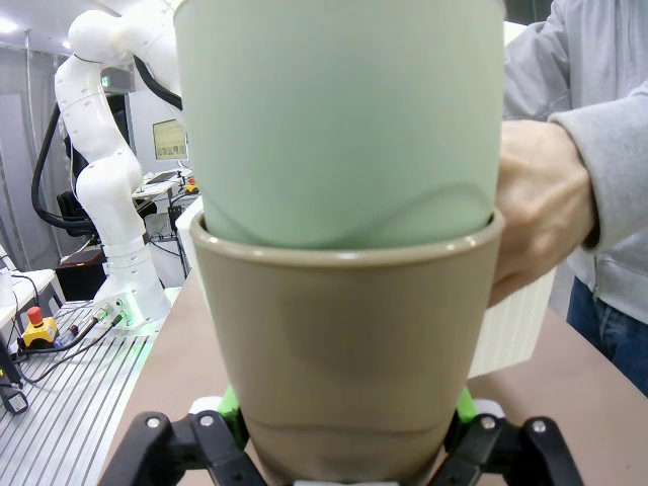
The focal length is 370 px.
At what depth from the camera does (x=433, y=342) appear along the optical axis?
0.235 feet

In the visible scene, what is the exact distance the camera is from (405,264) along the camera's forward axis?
0.202ft

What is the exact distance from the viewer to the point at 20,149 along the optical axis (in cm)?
254.9

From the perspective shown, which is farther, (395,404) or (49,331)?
(49,331)

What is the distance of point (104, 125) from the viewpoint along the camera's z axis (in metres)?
0.677

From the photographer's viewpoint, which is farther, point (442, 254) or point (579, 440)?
point (579, 440)

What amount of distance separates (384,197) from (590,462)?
0.999ft

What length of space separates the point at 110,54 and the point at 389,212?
0.817 meters

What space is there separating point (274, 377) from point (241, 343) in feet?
0.034

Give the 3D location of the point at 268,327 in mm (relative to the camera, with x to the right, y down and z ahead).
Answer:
(-9, 14, 72)

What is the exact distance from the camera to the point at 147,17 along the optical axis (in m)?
0.598

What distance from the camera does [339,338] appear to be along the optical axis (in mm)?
68

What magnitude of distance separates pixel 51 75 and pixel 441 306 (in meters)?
4.462

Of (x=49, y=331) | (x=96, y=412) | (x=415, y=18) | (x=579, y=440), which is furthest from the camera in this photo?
(x=49, y=331)

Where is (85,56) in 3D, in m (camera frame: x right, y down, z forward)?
(-0.475, -0.410, 0.582)

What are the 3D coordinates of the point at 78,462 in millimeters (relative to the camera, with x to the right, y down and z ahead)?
(-405, 356, 468)

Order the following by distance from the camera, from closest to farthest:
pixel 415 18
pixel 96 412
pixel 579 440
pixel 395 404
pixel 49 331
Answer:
pixel 415 18, pixel 395 404, pixel 579 440, pixel 96 412, pixel 49 331

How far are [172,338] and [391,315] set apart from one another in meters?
0.546

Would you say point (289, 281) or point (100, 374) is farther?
point (100, 374)

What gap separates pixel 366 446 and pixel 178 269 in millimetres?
2540

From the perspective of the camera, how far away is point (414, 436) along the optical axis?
0.280 ft

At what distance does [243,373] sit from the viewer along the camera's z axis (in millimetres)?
84

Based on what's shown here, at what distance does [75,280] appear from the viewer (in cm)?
205.6
